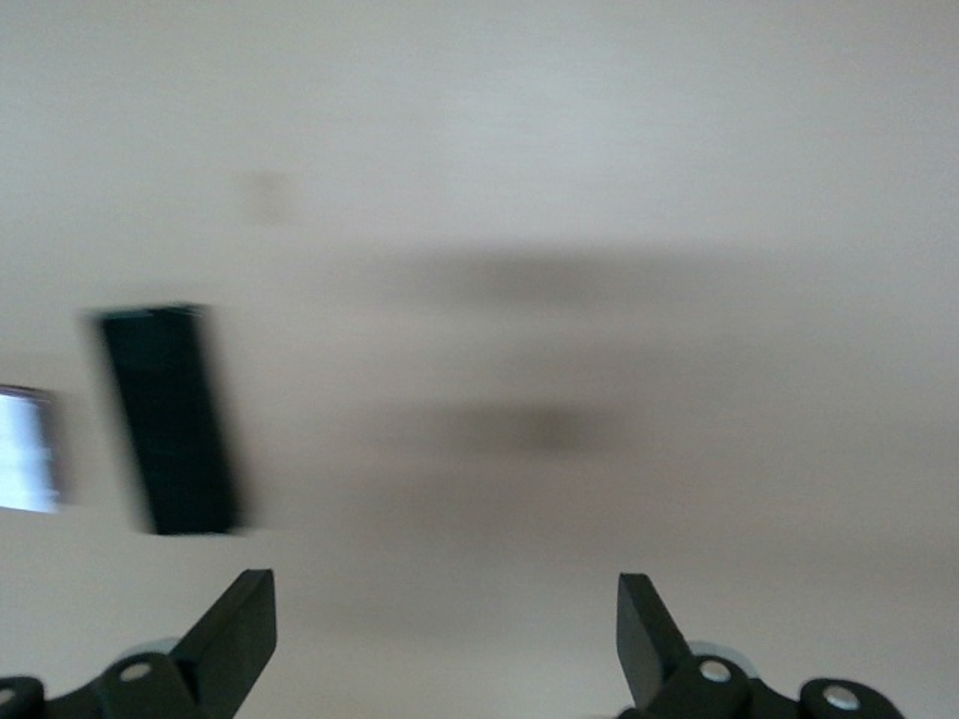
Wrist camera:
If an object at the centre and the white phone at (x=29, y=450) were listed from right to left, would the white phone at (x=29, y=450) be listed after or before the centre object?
After.
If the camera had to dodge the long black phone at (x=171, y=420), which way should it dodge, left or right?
Right.
